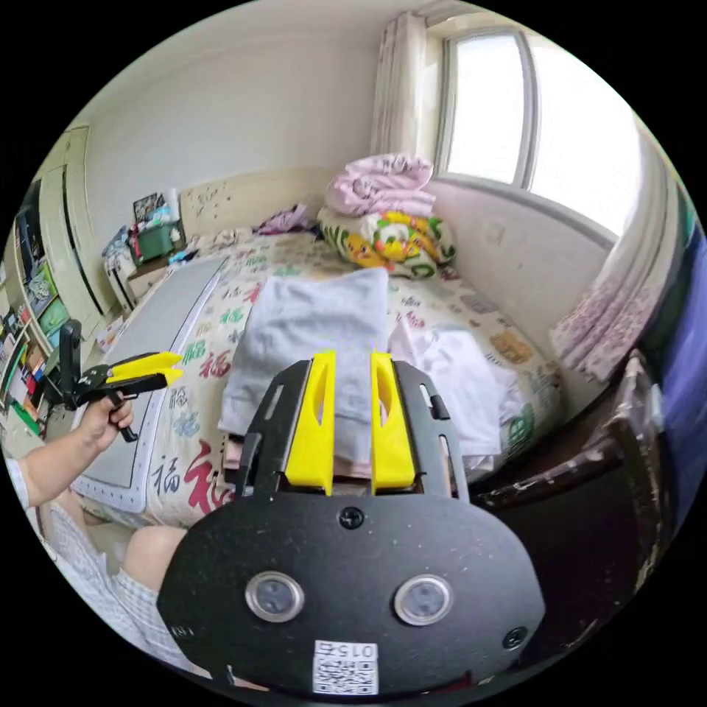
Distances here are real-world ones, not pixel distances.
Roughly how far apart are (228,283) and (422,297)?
3.697 ft

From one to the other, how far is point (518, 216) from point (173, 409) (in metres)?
1.72

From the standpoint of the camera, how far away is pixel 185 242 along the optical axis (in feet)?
5.64

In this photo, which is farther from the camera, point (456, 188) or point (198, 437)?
point (456, 188)

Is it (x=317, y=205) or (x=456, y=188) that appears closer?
(x=456, y=188)

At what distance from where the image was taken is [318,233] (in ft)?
5.66

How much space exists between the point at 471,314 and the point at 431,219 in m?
0.66

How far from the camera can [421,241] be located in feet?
3.56

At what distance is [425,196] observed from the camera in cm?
97.5

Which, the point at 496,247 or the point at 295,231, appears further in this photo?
the point at 295,231

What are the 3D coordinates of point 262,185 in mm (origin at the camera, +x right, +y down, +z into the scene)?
(-1009, -1882, 1658)

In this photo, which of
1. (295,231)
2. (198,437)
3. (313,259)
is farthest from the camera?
(295,231)

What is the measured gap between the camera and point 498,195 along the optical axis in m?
0.78

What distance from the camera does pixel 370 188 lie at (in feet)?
2.91

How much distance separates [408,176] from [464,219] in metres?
0.47

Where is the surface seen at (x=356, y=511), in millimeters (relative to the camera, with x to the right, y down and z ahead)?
(0, 41, 48)

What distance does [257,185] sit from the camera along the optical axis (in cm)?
163.5

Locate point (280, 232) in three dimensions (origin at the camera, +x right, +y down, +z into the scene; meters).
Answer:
(-0.759, -1.295, 1.812)

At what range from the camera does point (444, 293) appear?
3.585 feet

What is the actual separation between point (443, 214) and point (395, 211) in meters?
0.53

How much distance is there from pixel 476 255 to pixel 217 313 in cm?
150.0

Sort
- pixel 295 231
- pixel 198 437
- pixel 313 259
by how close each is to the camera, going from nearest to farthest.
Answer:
pixel 198 437
pixel 313 259
pixel 295 231

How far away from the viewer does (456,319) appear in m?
0.93
